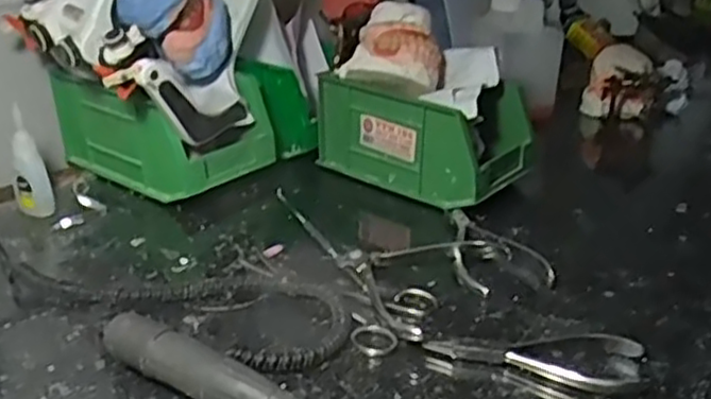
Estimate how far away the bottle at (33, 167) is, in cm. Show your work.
Endpoints: (14, 102), (43, 218)
Real size: about 9.2 cm
Size in pixels = sqrt((43 - 14)^2 + (218 - 102)^2) = 120 px
Focal length: about 750 px
Depth = focal length * real size / size in pixels = 750 * 9.2 / 120 = 57.5 cm
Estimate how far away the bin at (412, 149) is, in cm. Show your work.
Endpoints: (317, 131), (533, 141)
Real size: about 19.3 cm
Size in pixels = sqrt((533 - 317)^2 + (141 - 131)^2) = 216 px
Depth = focal length * real size / size in pixels = 750 * 19.3 / 216 = 67.0 cm
